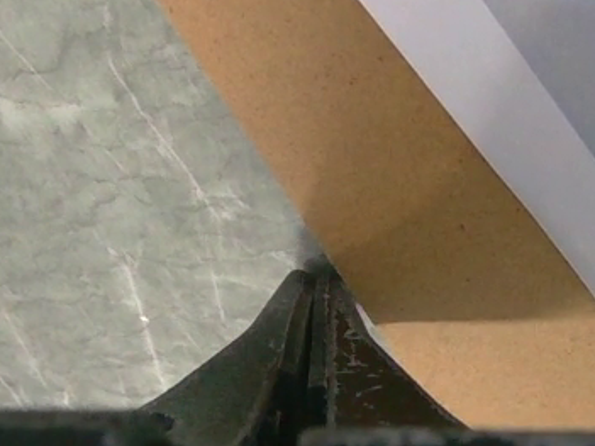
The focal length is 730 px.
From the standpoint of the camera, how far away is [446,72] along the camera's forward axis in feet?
0.321

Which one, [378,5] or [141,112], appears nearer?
[378,5]

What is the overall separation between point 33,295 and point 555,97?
0.158 meters

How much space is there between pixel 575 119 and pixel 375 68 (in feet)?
0.093

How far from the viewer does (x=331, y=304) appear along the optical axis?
121 millimetres

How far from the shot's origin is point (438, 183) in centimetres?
11.3

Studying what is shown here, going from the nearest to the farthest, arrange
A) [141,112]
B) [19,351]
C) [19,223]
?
[141,112]
[19,223]
[19,351]

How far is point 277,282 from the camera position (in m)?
0.157

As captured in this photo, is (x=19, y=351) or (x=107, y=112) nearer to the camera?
(x=107, y=112)

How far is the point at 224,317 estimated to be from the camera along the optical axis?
175mm

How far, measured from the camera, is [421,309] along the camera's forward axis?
0.445 feet

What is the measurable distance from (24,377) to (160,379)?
66mm

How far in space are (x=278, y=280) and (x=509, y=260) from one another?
5.4 centimetres

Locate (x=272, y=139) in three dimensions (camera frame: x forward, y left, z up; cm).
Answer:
(12.2, 0.4, 1.4)

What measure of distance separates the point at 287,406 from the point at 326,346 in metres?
0.020

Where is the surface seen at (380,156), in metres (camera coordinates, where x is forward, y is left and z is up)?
(0.114, -0.013, 0.010)

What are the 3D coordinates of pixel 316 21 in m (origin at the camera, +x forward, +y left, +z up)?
(0.102, -0.003, 0.028)

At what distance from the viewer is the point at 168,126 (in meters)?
0.135

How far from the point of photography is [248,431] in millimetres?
72

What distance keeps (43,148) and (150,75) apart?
0.132ft

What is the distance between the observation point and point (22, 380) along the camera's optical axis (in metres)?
0.255

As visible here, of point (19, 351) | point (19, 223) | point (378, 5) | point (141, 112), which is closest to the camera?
point (378, 5)
